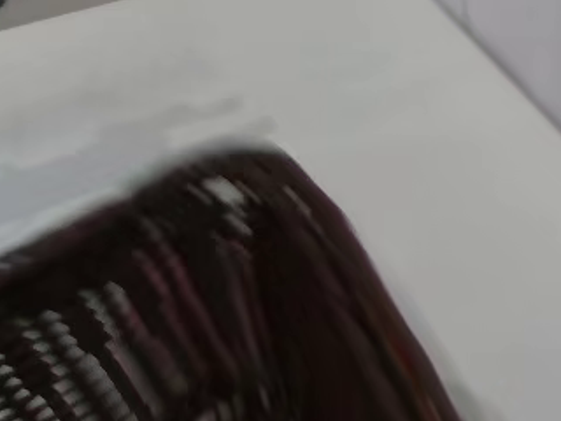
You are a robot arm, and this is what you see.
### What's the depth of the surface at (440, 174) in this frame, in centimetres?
60.6

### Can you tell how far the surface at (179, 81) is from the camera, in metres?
0.737

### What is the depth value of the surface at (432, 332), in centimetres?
51.0

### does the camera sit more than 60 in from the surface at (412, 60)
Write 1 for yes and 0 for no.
0

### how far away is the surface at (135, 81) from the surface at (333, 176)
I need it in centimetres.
19.4

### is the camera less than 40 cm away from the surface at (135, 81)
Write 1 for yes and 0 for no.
0

